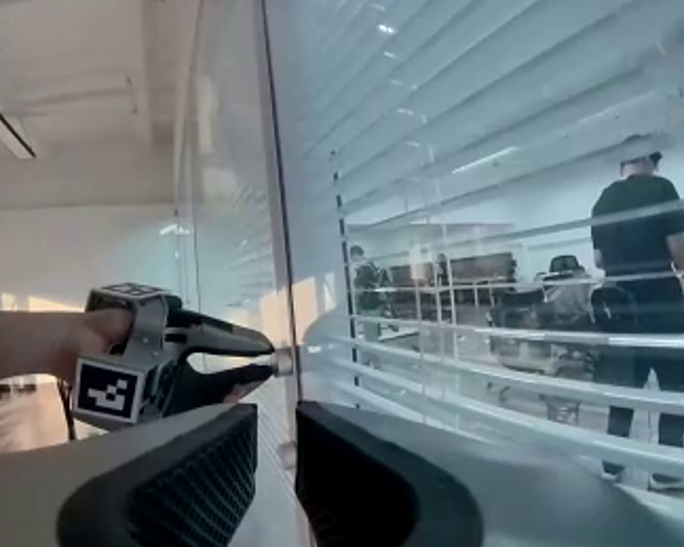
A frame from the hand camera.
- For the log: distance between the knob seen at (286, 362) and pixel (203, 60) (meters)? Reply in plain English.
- The direct distance between the knob seen at (286, 362) and pixel (203, 60) works out to 1.3 m.
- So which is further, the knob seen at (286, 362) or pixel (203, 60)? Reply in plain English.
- Seen from the camera, of the knob seen at (286, 362) and pixel (203, 60) the further one is pixel (203, 60).
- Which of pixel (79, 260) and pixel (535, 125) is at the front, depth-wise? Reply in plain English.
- Of pixel (79, 260) and pixel (535, 125), the camera is closer to pixel (535, 125).
